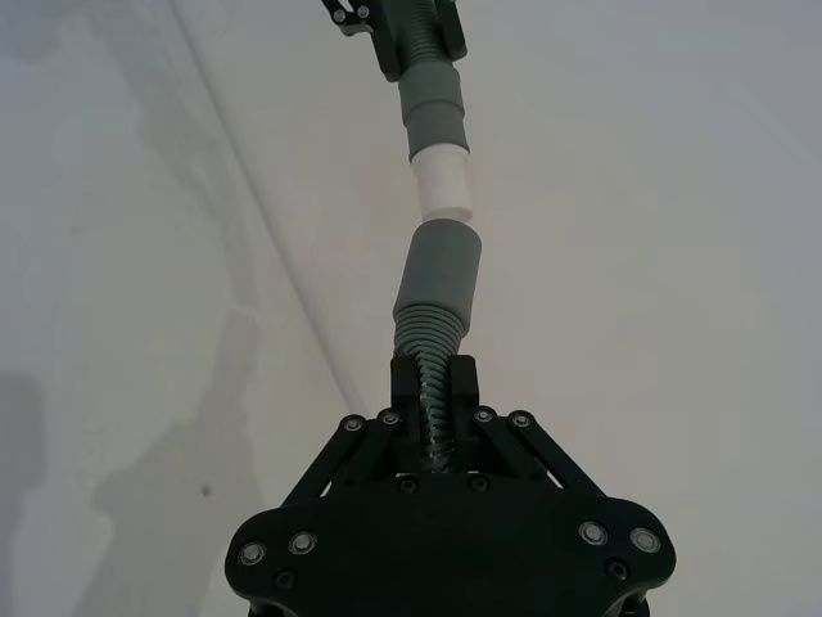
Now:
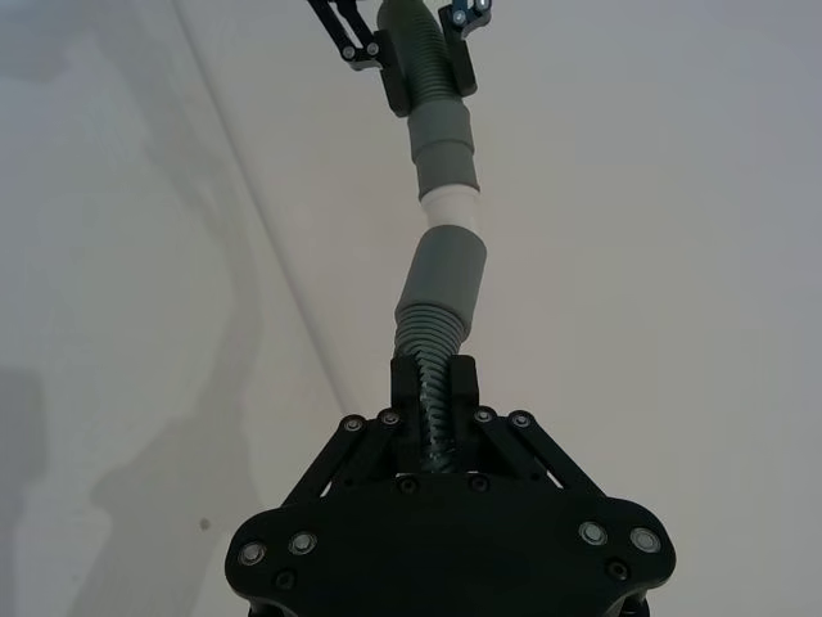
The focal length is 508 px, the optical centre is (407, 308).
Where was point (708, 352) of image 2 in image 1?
[697, 321]
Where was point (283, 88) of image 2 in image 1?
[275, 64]
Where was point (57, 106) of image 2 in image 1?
[49, 83]
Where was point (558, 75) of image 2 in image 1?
[548, 49]
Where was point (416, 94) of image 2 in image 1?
[407, 57]
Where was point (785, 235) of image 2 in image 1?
[772, 205]
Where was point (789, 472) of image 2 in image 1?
[776, 435]
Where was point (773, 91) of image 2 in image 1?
[761, 62]
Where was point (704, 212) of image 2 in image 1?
[693, 183]
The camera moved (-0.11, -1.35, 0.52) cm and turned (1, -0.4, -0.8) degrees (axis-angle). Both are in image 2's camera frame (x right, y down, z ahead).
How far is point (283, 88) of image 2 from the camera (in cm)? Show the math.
Same point in image 1: (275, 64)
Lens distortion: small
Corrected for the turn = (275, 64) rotated by (-1, 0.4, 0.8) degrees = (283, 73)
Disparity in y = 73 - 88 = -15 px
Pixels from centre = 73 - 308 = -235 px
Depth = (focal length · move down - pixels from centre · move ahead) / disparity = (508 · (-1.35) - (-235) · 0.52) / (-15) = (-685.8 - (-122.2)) / (-15) = -563.6 / (-15) = 37.6 cm
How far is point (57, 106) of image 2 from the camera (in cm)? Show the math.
Same point in image 1: (49, 83)
Lens distortion: small
Corrected for the turn = (49, 83) rotated by (-1, 0.4, 0.8) degrees = (60, 90)
Disparity in y = 90 - 106 = -16 px
Pixels from centre = 90 - 308 = -218 px
Depth = (focal length · move down - pixels from centre · move ahead) / disparity = (508 · (-1.35) - (-218) · 0.52) / (-16) = (-685.8 - (-113.36)) / (-16) = -572.44 / (-16) = 35.8 cm
